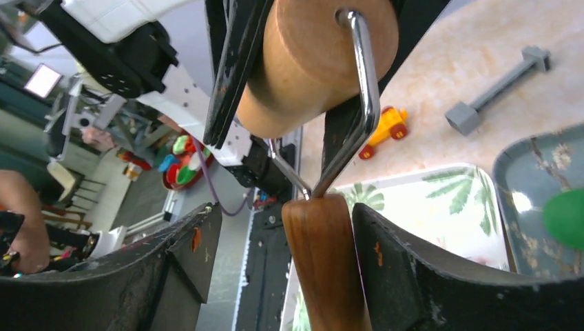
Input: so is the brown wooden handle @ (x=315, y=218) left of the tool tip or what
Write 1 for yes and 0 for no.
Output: 0
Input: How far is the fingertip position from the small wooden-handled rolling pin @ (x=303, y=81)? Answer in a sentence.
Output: The gap between the jaw tips and the small wooden-handled rolling pin @ (x=303, y=81) is about 77 mm.
